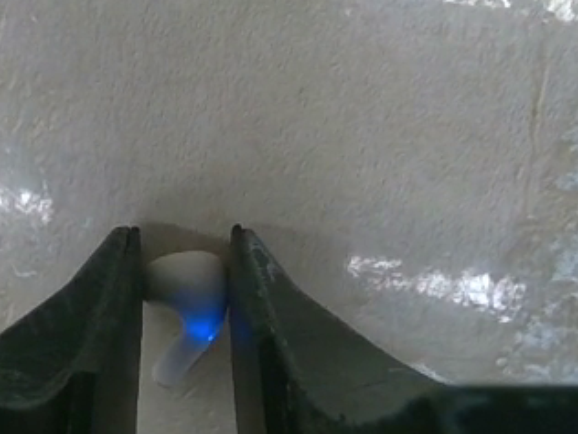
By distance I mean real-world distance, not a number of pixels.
Can you estimate how far pixel column 163, row 140 is from pixel column 105, row 99? Approximately 15 millimeters.
So how far away from us is pixel column 474, row 286 in this picture? Approximately 157 millimeters.
How far is pixel column 225, row 356 from where the picture was taken? Approximately 159 millimeters.
What's the camera-distance offset of pixel column 511, row 226 beyond pixel column 114, row 341? Approximately 67 millimeters.
Distance of pixel column 163, row 140 from the lens? Approximately 146 millimeters.
depth of pixel column 200, row 121 Approximately 146 millimeters.
